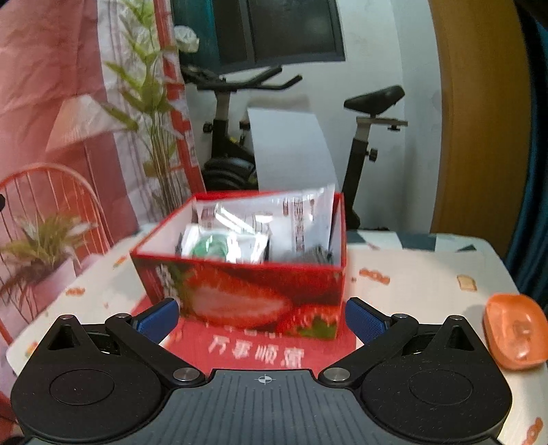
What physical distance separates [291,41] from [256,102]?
42.9cm

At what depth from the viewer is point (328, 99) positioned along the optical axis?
3.534ft

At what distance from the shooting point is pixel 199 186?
1.035 meters

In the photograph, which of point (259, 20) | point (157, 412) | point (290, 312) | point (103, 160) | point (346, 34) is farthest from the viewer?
point (259, 20)

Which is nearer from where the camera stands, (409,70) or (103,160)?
(103,160)

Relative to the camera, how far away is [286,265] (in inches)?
11.35

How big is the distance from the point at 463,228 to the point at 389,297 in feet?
1.565

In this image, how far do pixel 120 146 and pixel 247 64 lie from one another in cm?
96.9

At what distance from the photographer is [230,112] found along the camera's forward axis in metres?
1.015

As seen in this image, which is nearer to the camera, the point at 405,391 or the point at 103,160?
the point at 405,391

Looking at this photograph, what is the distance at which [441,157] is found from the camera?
58.5cm

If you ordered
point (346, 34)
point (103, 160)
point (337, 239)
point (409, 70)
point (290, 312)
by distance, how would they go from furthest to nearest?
point (346, 34), point (409, 70), point (103, 160), point (337, 239), point (290, 312)

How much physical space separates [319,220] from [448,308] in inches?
10.99

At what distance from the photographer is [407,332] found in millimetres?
73

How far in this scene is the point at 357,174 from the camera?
953 mm

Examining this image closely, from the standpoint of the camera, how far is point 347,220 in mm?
1065

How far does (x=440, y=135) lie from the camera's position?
591mm

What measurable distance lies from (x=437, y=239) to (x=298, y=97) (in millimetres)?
958

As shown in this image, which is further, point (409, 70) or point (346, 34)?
point (346, 34)

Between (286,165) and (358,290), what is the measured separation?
0.711m

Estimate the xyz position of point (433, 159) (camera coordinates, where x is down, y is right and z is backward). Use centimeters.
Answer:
(-26.9, 56.6, -67.8)

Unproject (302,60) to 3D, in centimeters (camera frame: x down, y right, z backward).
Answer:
(-91.6, 20.6, -105.6)

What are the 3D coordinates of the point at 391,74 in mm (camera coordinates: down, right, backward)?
(-782, 610, -909)
